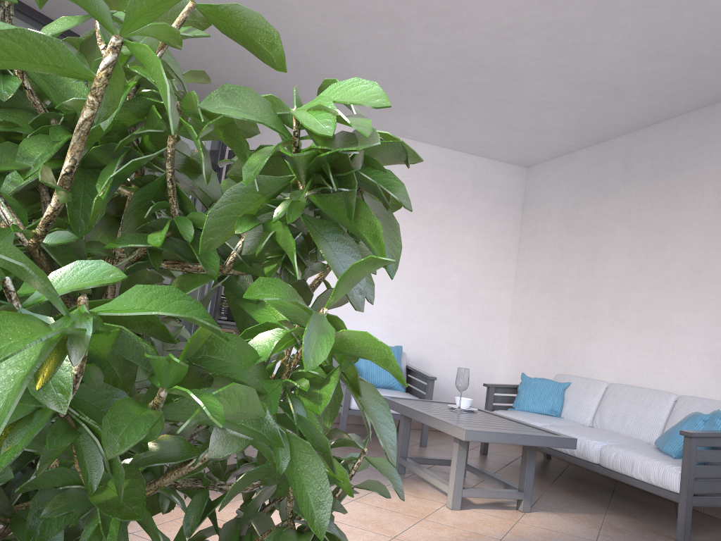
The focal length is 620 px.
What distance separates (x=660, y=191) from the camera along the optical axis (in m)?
4.98

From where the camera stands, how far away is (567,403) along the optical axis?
16.9 feet

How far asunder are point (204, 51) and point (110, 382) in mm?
5064

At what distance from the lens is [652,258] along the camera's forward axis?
495 centimetres

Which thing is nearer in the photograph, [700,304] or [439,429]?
[439,429]

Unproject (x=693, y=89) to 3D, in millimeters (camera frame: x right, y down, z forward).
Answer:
(2364, -1281, 4428)

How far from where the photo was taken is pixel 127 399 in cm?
22

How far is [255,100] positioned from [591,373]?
5.58 m

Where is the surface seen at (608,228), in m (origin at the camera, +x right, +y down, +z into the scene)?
(2.17, -0.37, 5.47)

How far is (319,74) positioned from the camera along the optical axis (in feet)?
16.5

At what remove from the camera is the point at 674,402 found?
14.2 ft

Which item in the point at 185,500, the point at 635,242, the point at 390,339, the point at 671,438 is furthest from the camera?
the point at 390,339

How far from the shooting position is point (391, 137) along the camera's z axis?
1.02ft

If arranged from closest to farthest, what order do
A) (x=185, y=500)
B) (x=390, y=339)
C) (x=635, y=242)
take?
(x=185, y=500), (x=635, y=242), (x=390, y=339)

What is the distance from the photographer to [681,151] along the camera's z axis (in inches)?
191

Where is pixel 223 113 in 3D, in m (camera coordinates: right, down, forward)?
(-0.06, -0.07, 0.26)

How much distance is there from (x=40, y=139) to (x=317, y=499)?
25cm

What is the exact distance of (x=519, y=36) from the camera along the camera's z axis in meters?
4.00

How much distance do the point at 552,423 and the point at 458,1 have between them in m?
3.12

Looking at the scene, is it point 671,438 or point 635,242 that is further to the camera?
point 635,242

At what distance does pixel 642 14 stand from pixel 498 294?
3528 millimetres

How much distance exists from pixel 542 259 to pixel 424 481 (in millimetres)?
3066

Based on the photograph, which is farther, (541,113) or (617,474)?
(541,113)
